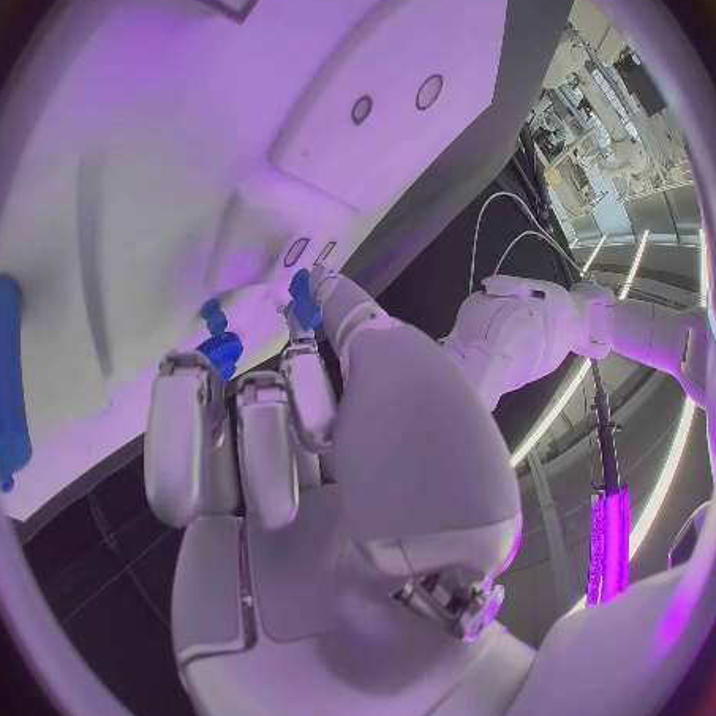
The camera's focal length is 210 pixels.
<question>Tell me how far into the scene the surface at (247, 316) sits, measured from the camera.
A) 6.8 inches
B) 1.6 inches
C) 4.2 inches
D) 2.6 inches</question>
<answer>A) 6.8 inches</answer>
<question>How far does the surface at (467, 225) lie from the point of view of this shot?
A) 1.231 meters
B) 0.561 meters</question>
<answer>B) 0.561 meters</answer>
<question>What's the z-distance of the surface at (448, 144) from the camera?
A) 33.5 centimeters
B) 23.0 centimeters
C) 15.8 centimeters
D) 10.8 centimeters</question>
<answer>C) 15.8 centimeters</answer>
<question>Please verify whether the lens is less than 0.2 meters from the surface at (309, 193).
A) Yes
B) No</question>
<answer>A) Yes</answer>
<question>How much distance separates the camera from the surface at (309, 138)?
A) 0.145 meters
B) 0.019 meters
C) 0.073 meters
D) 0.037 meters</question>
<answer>C) 0.073 meters</answer>
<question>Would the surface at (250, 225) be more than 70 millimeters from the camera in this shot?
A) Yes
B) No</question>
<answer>A) Yes</answer>
